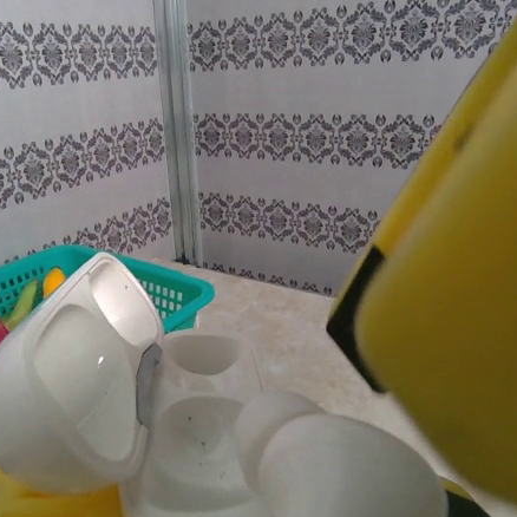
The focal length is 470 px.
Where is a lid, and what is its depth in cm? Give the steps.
Position in the image: (91, 352)
Edge pixels: (50, 297), (147, 422)
Apparent size = √((147 − 50)² + (422 − 297)²) = 158 px
Real size ≈ 2.2 cm
Distance = focal length × real size ÷ apparent size = 470 × 2.2 ÷ 158 = 6.5 cm
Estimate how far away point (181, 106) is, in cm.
75.7
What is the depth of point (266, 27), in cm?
64.9
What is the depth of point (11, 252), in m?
0.581
